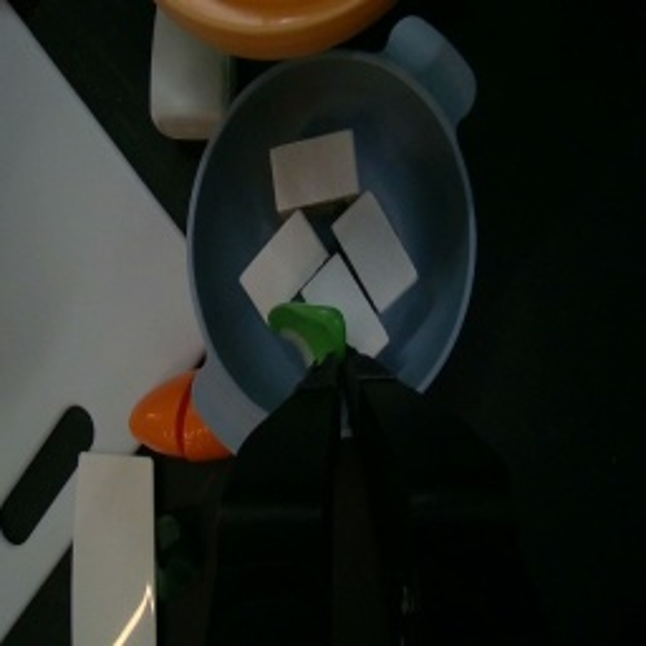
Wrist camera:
Q1. What's the camera's distance to pixel (61, 326) (inches)?
A1. About 9.6 inches.

Q2. Camera distance of pixel (127, 349) (inches)?
A2. About 9.3 inches.

Q3. What's the distance from my viewpoint to pixel (23, 283) (inches)?
A3. About 9.7 inches.

Q4. Work out how far pixel (69, 89) is from the camera's viewpoint. I need it in inches.
A4. About 9.6 inches.

Q5. What's the range from the camera to pixel (142, 551) (inches)?
A5. About 9.1 inches.

Q6. Estimate the distance that separates pixel (127, 349) and pixel (56, 94). I need it in inches.
A6. About 5.1 inches.

Q7. From the camera, how far is pixel (59, 372) (inches)?
A7. About 9.6 inches.

Q8. Camera-to-pixel (56, 94) range (inches)?
A8. About 9.6 inches.

